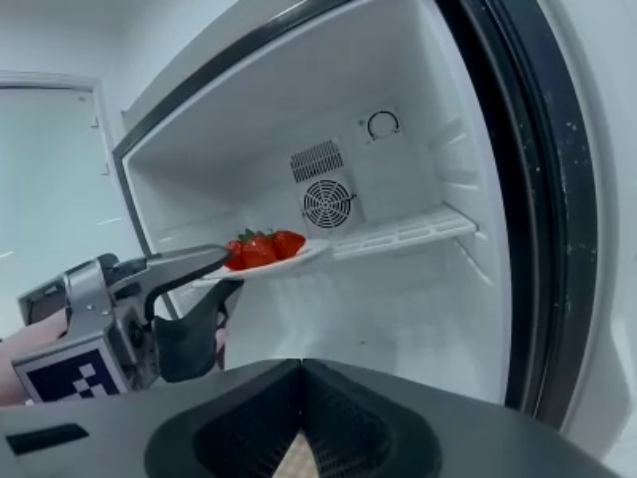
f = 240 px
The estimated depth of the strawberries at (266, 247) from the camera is 9 inches.
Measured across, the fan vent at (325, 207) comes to 3 inches.
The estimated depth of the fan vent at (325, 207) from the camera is 15 inches.
